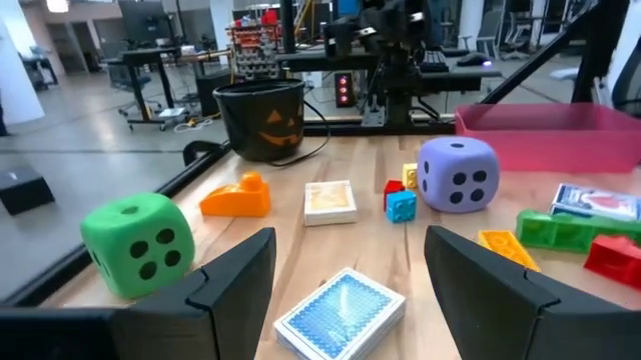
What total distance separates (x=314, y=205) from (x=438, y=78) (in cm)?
81.6

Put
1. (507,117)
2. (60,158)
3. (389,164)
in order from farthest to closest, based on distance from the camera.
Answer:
1. (60,158)
2. (507,117)
3. (389,164)

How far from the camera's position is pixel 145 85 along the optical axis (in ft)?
14.716

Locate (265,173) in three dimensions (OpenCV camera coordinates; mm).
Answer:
(-101, -17, 572)

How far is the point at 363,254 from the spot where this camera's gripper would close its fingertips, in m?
0.251

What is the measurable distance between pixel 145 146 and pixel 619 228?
382.2cm

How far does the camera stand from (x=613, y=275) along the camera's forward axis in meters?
0.291

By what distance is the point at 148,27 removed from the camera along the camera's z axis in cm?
368.9

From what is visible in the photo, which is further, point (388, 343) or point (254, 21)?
point (254, 21)

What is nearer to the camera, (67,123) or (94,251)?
(94,251)

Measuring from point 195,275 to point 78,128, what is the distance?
5.233 m

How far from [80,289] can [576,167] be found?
66.6 centimetres

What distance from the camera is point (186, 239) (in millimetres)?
331

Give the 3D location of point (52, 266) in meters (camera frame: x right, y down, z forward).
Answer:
(-0.290, 0.089, 0.343)

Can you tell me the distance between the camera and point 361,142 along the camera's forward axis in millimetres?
684

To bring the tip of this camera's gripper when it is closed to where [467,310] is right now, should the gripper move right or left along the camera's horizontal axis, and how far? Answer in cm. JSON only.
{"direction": "right", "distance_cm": 2.6}

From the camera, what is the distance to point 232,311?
0.226 feet

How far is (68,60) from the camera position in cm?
500.8

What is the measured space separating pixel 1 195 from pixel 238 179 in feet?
8.650

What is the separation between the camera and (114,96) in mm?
5148

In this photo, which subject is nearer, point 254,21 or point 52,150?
point 52,150

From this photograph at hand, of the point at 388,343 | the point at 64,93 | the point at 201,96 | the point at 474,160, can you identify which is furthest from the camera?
the point at 64,93

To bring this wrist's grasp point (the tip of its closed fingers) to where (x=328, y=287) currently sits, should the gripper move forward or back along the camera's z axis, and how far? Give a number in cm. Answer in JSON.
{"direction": "forward", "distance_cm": 17.5}

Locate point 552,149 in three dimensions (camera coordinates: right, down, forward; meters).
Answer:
(0.342, -0.050, 0.481)

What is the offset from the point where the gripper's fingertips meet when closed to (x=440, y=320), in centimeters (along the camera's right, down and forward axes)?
(8.6, 9.5, 15.7)

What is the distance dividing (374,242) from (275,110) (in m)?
0.312

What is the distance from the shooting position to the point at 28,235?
198.4 centimetres
